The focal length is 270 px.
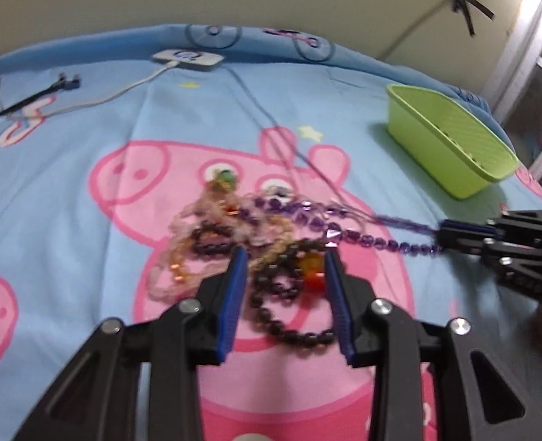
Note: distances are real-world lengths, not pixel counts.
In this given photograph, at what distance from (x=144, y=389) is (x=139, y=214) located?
0.11 metres

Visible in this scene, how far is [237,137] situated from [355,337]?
0.20m

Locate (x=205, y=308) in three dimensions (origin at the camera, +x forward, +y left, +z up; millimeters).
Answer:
(79, 21, -28)

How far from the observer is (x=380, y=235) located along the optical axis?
0.19 metres

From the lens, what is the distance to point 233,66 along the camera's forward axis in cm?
32.3

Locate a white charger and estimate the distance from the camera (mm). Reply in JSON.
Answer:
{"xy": [188, 59], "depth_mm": 296}

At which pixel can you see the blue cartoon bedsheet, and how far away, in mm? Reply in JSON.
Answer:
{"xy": [64, 188], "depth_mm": 156}

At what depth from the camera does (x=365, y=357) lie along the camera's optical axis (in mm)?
67

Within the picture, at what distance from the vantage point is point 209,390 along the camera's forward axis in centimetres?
11.1

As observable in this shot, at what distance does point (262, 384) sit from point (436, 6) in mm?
619

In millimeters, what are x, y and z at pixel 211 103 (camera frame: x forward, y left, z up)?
(255, 63, 120)

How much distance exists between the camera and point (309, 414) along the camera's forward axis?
0.361 ft

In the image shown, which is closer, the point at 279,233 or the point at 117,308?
the point at 117,308

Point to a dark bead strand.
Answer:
(281, 309)

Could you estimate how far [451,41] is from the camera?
38.1 cm

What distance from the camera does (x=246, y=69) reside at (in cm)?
32.1

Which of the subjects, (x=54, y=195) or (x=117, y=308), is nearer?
(x=117, y=308)

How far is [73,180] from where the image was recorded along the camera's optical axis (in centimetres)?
16.3

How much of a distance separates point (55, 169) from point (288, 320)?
0.21 metres

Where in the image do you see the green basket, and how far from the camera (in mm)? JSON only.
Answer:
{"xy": [449, 141], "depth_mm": 203}

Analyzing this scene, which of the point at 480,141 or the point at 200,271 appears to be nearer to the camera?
the point at 200,271
